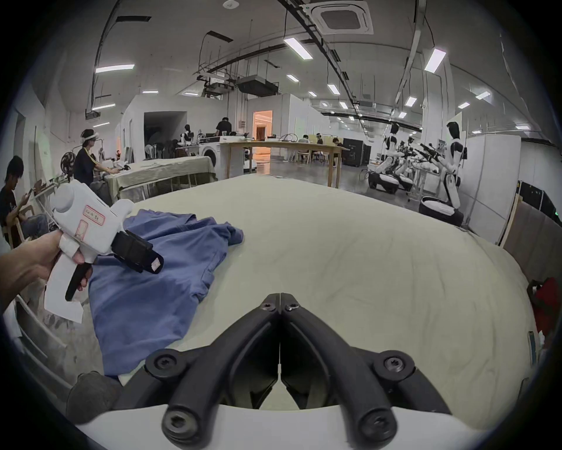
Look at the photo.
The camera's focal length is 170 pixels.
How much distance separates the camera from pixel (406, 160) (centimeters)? 332.5 centimeters.
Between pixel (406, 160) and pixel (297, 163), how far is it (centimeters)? 391.9 centimeters.
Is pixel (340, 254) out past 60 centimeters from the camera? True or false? False.
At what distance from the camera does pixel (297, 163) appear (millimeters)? 6124 millimeters.
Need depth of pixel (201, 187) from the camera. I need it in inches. 35.8 inches.
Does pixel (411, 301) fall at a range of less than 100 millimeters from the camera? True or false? False.
